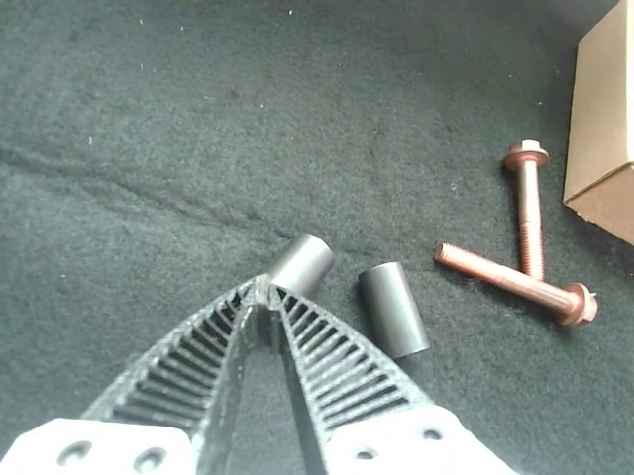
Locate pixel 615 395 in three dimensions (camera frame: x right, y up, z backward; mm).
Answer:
(119, -62, -179)

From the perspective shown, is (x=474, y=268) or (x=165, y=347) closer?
(x=165, y=347)

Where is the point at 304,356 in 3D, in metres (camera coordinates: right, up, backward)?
(-0.003, -0.027, -0.102)

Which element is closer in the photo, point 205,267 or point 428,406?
point 428,406

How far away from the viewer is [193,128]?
18.2 centimetres

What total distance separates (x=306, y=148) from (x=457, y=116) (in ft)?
0.290

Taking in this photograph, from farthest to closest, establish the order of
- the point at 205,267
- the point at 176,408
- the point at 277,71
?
the point at 277,71, the point at 205,267, the point at 176,408

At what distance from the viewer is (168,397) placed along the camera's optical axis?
8.7cm

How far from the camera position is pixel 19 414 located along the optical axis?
12.2cm

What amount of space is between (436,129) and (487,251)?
0.067 metres

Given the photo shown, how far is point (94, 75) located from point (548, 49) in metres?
0.264

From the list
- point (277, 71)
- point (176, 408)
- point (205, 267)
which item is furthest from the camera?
point (277, 71)

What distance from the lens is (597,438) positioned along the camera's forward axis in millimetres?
168

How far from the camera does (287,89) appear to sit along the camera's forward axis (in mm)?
206

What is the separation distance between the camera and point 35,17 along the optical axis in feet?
0.611

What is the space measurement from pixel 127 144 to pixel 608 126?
21.6 cm

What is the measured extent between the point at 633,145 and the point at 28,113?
246 mm

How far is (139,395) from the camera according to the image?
0.279 feet

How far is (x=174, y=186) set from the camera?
0.167 meters

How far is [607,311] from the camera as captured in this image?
0.657 ft

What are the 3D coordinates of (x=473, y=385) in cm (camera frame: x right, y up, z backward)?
(5.6, -5.3, -16.3)

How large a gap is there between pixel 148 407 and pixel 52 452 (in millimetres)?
17
